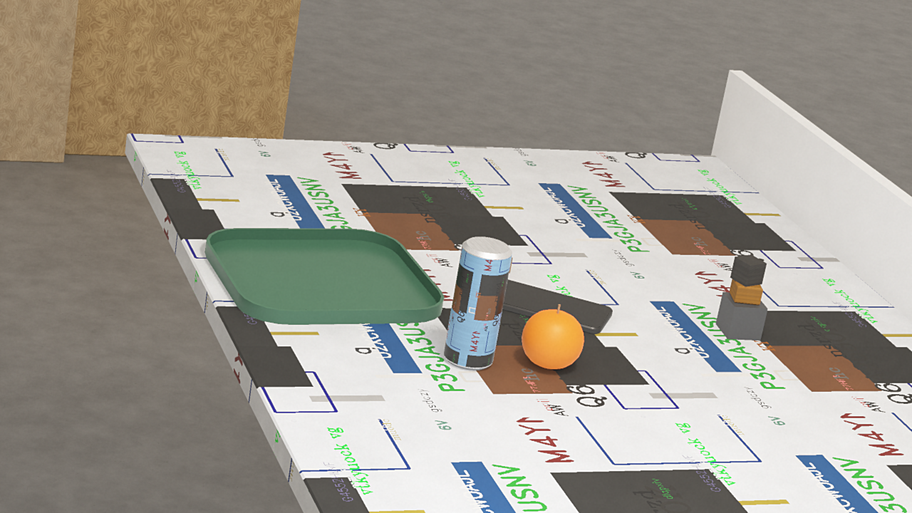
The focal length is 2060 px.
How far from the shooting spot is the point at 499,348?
223.5 centimetres

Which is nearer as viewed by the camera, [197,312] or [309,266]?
[309,266]

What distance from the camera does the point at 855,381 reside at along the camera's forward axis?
2302 mm

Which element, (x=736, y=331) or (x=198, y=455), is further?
(x=198, y=455)

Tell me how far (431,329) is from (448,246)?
0.252 metres

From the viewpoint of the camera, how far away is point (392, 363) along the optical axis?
2157 mm

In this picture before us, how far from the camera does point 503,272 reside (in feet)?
7.000

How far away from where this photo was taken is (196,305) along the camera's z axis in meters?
3.958

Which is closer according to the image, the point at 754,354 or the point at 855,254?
the point at 754,354

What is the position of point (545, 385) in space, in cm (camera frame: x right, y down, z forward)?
(9.4, 13.6, 216.4)

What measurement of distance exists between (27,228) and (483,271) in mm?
2241

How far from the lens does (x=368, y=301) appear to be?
2288 mm

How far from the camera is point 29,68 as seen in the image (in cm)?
443.0

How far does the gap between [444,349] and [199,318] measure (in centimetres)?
178.8

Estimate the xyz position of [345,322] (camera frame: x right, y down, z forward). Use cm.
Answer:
(-11.9, 7.1, 222.9)

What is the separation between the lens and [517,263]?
2.470 meters

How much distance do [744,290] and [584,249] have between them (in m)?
0.268
